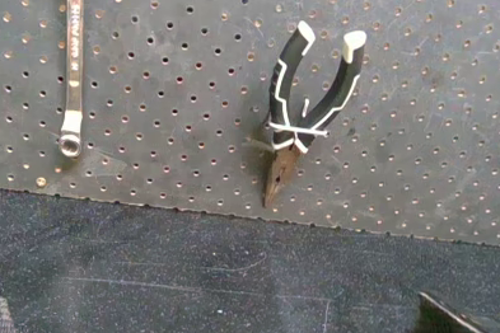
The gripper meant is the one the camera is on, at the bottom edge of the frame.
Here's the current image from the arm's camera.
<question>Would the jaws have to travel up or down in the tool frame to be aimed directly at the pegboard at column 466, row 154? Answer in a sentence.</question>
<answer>Shift down.</answer>
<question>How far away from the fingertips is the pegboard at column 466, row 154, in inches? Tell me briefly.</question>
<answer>Around 14 inches, I'd say.</answer>
